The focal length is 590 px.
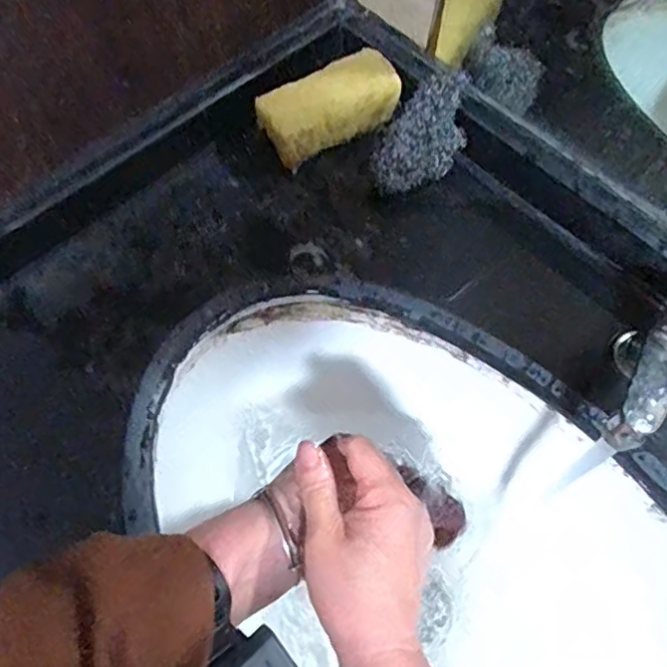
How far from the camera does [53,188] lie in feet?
1.461

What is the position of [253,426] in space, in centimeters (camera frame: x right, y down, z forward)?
(-7.4, 8.7, 54.8)

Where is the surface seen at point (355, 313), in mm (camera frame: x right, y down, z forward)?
(18, -17, 486)

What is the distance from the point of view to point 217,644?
298 mm

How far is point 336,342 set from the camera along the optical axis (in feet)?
1.770

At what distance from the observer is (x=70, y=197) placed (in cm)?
45.8

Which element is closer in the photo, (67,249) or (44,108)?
(44,108)

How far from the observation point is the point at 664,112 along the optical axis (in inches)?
28.11

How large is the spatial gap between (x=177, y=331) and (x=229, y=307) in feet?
0.143

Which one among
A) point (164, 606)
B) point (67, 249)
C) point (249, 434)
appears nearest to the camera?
point (164, 606)

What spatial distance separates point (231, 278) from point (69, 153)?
14.9 cm

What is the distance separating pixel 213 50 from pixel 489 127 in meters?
0.230

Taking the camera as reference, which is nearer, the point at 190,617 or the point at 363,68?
the point at 190,617

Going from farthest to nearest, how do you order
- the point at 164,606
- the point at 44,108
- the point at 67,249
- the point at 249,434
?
the point at 249,434
the point at 67,249
the point at 44,108
the point at 164,606

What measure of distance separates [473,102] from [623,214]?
146 mm

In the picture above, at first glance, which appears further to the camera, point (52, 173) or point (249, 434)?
point (249, 434)

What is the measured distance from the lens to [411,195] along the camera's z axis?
19.08 inches

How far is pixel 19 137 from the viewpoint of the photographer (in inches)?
15.80

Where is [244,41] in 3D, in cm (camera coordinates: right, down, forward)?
(-7.4, -24.4, 49.2)

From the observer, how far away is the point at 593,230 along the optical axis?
1.483 feet

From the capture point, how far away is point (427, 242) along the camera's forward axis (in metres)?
0.484

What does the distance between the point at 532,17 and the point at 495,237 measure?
26.7 centimetres

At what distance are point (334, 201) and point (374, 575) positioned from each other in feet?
0.998
